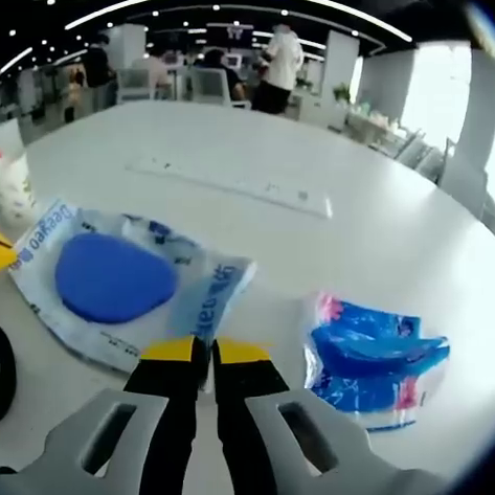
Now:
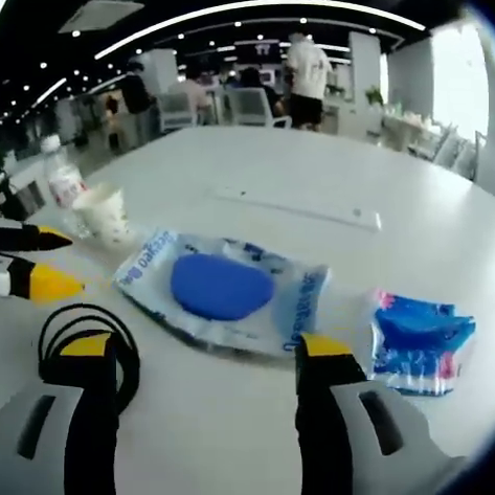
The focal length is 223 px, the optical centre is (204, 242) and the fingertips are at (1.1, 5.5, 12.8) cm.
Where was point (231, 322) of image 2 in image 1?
[115, 327]
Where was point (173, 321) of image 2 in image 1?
[46, 319]
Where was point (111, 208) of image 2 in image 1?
[12, 178]
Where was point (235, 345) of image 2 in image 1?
[110, 362]
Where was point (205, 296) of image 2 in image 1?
[89, 289]
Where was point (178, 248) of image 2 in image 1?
[75, 226]
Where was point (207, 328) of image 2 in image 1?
[82, 333]
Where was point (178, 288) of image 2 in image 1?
[61, 276]
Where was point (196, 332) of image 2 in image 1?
[67, 337]
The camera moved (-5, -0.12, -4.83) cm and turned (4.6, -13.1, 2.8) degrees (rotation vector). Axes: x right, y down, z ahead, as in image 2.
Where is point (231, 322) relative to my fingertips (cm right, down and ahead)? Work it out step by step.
In image 1: (115, 327)
Lens distortion: too large to triangulate
Depth by eye: about 18.1 cm
Right of the camera: about 2.4 cm
Down from the camera: about 6.9 cm
Offset = (right, down, depth) - fingertips = (2.4, 6.9, 18.1) - (1.1, 5.5, 12.8) = (1.3, 1.4, 5.3) cm
If I closed now, would that point be between the fingertips? no
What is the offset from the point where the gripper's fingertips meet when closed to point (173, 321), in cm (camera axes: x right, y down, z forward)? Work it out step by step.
In image 1: (46, 319)
Lens distortion: too large to triangulate
Depth by eye: about 18.4 cm
Right of the camera: about -2.7 cm
Down from the camera: about 7.0 cm
Offset = (right, down, depth) - fingertips = (-2.7, 7.0, 18.4) - (1.1, 5.5, 12.8) = (-3.8, 1.5, 5.6) cm
If I closed now, would that point be between the fingertips? no
